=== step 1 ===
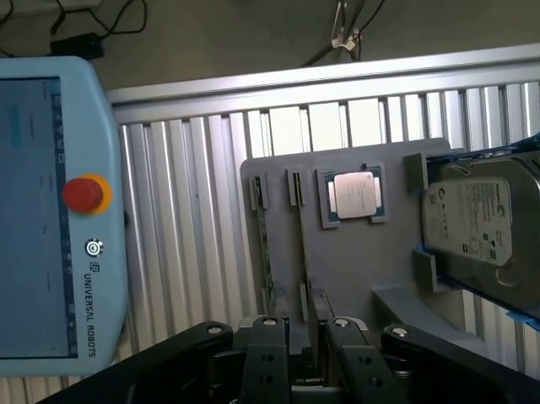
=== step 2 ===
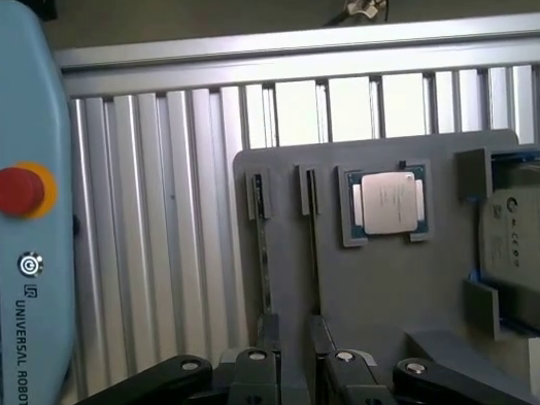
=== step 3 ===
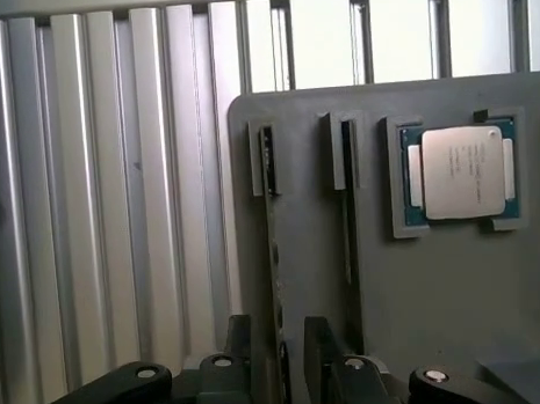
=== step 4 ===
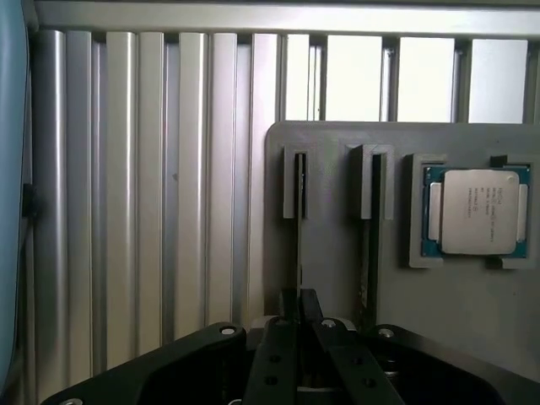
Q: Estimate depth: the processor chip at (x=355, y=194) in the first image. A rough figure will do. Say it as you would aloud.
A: thirty-one centimetres
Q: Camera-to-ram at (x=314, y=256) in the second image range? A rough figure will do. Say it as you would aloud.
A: twenty-nine centimetres
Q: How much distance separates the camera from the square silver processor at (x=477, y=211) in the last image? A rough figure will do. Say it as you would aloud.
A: sixteen centimetres
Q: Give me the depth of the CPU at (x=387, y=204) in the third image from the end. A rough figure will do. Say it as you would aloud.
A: twenty-nine centimetres
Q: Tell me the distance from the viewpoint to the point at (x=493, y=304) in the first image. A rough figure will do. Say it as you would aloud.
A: thirty-four centimetres
